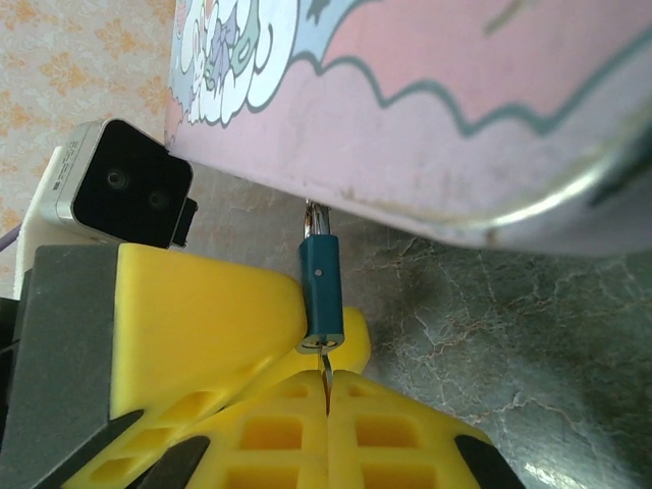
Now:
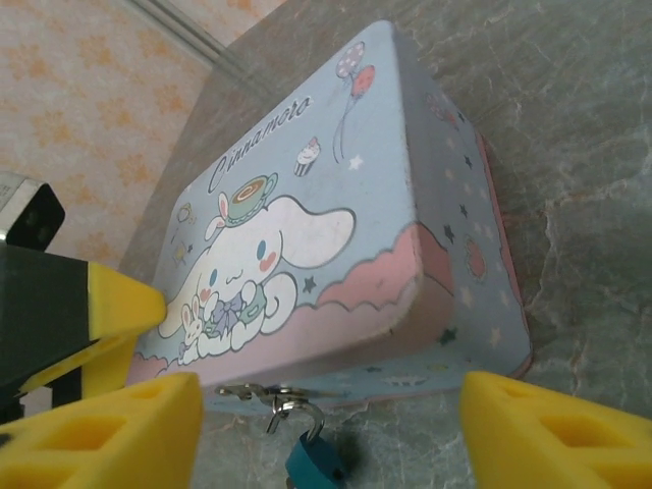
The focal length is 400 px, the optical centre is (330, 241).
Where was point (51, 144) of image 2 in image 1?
[70, 90]
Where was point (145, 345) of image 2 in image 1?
moved
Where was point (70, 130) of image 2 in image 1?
[82, 70]
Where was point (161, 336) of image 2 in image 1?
moved
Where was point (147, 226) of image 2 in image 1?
hidden
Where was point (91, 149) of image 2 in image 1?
[108, 84]
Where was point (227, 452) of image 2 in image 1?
hidden
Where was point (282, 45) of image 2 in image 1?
out of view
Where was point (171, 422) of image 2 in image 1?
on the gripper
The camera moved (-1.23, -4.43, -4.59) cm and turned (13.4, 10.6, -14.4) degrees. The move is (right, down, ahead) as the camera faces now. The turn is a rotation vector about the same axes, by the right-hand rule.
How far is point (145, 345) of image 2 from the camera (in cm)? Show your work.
Same point in image 1: it moved, so can't triangulate
Depth by eye: about 19.7 cm
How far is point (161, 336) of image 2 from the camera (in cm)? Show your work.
Same point in image 1: it moved, so can't triangulate
Depth by eye: about 18.7 cm
